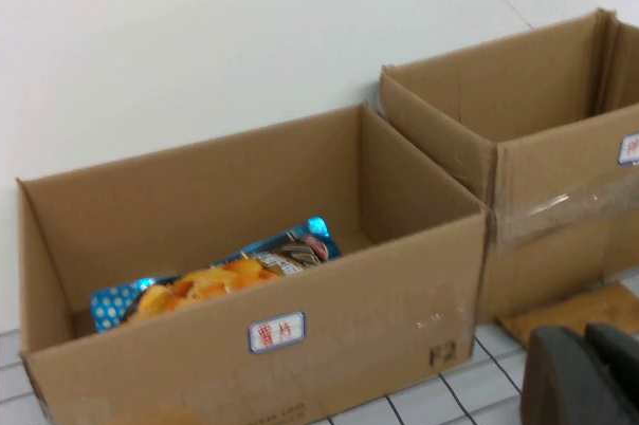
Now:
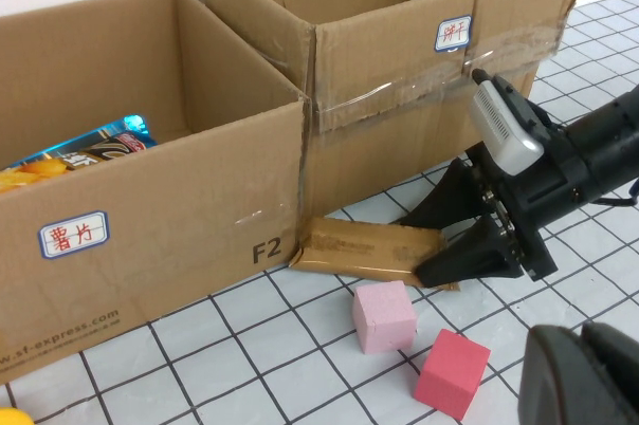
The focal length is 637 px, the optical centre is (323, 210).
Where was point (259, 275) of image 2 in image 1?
[434, 377]
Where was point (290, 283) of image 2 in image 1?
[465, 388]
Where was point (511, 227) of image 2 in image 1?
out of view
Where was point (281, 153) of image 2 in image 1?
[462, 262]
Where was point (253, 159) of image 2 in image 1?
[435, 267]
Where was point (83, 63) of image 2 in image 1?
[279, 175]
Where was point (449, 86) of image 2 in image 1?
[633, 197]
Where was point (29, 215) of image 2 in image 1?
[243, 313]
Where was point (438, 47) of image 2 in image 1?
[622, 160]
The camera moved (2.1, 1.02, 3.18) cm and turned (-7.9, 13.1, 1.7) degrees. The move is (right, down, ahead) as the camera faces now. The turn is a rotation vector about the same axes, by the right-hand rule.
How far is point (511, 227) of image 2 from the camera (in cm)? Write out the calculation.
Same point in image 1: out of view, so can't triangulate
Depth ≈ 44.1 cm
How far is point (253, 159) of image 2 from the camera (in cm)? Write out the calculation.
Same point in image 1: (435, 267)
Lens distortion: small
With the camera's turn undone = (435, 267) rotated by (7.9, -13.1, -1.7) degrees = (288, 177)
Disparity in x = 288 − 253 = 35 px
Pixels from centre = 288 − 323 = -35 px
Depth = (focal length × move right − pixels from centre × move ahead) / disparity = (637 × 2.1 − (-35) × 3.18) / 35 = (1337.7 − (-111.3)) / 35 = 1449 / 35 = 41.4 cm
